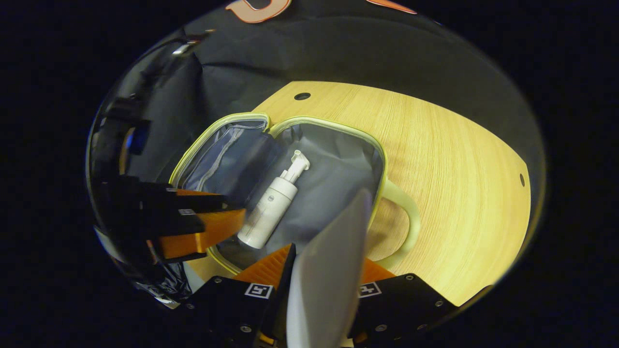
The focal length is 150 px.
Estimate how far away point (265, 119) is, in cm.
34.2
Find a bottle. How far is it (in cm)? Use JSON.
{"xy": [276, 199], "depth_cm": 25.0}
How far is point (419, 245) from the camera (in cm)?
19.6
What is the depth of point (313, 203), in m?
0.270
